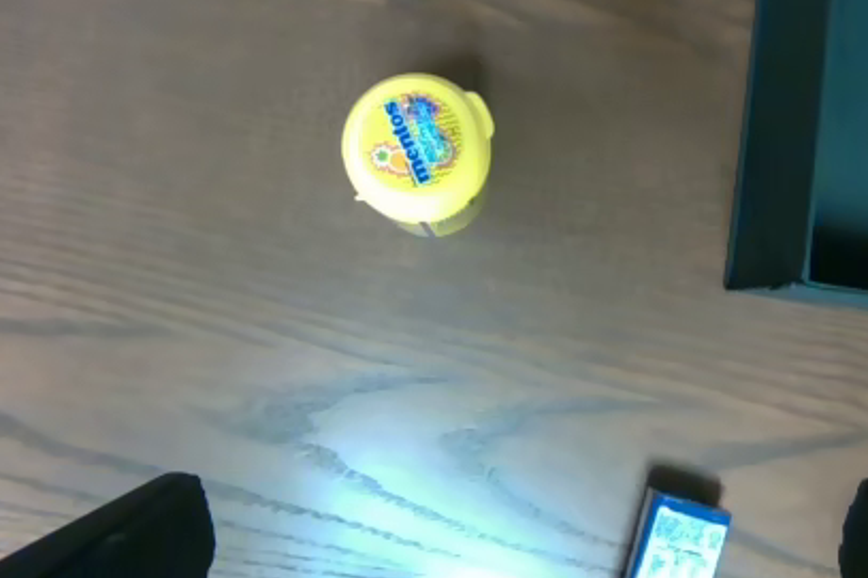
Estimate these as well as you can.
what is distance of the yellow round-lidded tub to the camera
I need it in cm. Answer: 25.7 cm
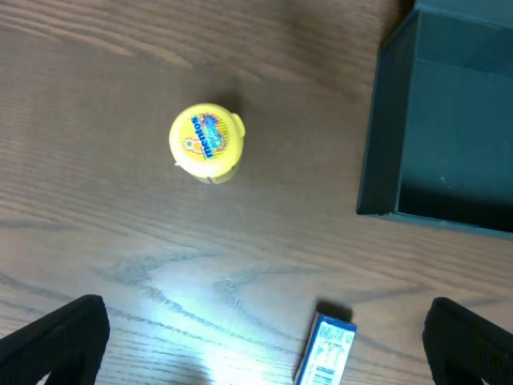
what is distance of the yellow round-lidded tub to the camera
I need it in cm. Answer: 26.0 cm
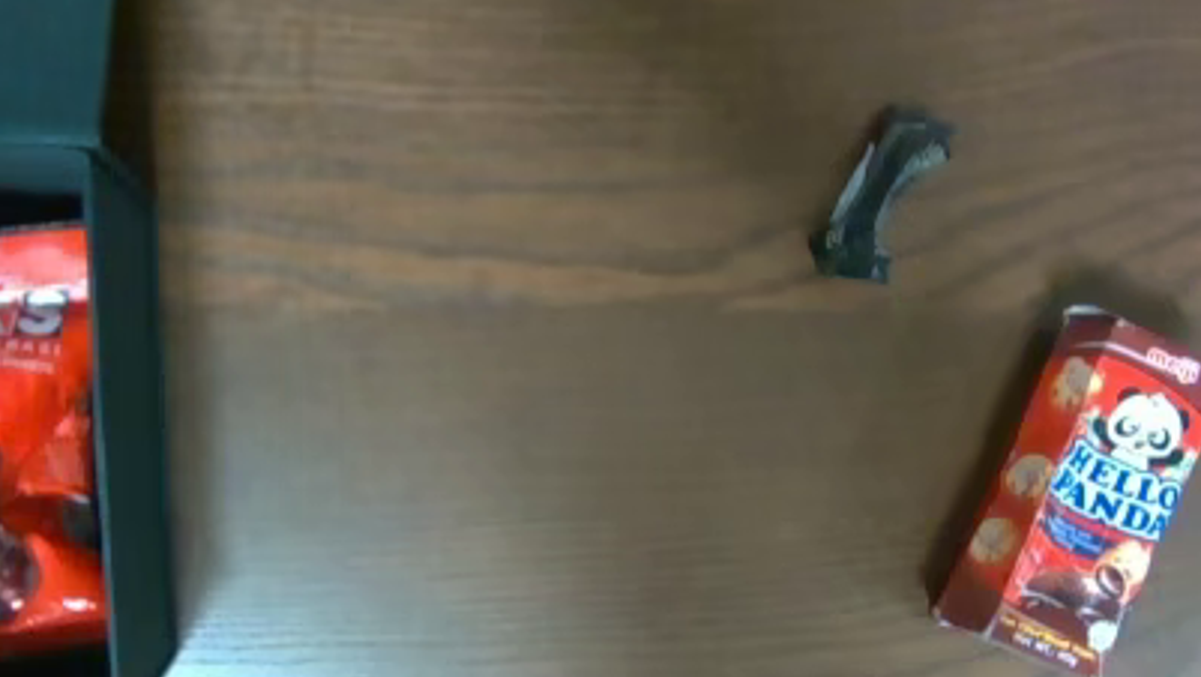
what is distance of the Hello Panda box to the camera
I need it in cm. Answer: 39.9 cm
